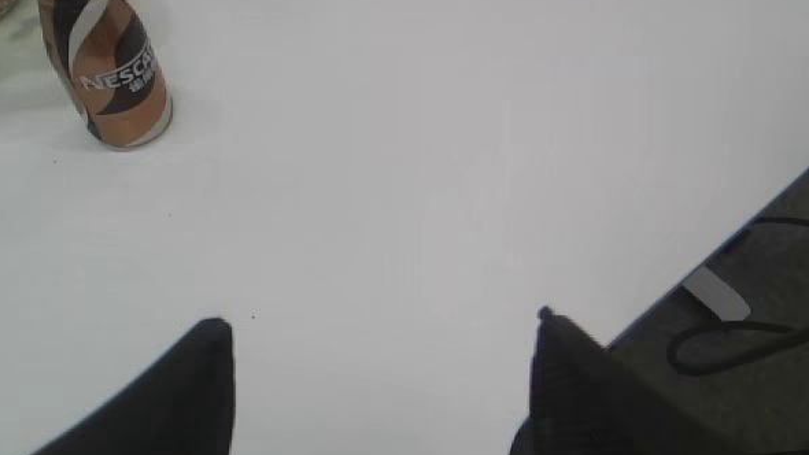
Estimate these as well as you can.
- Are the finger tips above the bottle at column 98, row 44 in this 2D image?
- No
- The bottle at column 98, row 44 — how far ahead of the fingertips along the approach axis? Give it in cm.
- 28.5 centimeters
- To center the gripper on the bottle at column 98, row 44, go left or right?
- Left
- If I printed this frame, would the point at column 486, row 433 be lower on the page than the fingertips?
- Yes
